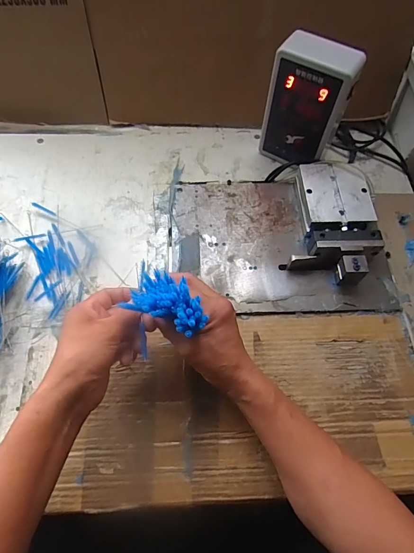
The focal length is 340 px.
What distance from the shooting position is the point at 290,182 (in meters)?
0.58

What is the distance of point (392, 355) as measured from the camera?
44.9 centimetres

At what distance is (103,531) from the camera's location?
1.510ft

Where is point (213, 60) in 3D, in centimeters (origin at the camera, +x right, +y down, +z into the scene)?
(1.1, -36.4, 57.7)

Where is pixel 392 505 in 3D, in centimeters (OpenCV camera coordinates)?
(17.7, 21.8, 32.7)

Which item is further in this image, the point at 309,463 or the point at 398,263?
the point at 398,263

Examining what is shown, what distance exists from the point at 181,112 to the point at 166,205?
8.15 inches

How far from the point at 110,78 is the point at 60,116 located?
127 millimetres

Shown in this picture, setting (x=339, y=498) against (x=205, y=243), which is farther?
(x=205, y=243)

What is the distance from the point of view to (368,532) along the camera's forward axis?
31.4cm

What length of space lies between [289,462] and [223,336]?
0.460 ft

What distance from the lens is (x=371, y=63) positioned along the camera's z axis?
1.926 feet

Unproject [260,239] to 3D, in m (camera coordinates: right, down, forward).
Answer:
(0.081, -0.056, 0.519)

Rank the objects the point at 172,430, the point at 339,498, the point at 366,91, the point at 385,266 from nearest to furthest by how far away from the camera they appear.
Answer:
1. the point at 339,498
2. the point at 172,430
3. the point at 385,266
4. the point at 366,91

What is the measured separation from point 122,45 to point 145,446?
607 mm

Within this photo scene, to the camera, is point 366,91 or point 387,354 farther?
point 366,91

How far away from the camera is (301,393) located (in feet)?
1.40

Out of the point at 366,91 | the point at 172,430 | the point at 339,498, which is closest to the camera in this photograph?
the point at 339,498

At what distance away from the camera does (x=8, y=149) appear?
60.9cm

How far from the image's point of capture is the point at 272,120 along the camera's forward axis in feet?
1.80

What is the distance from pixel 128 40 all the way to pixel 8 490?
0.63 meters

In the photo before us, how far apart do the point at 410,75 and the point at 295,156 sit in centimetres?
24.0

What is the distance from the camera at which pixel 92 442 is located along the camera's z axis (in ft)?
1.30
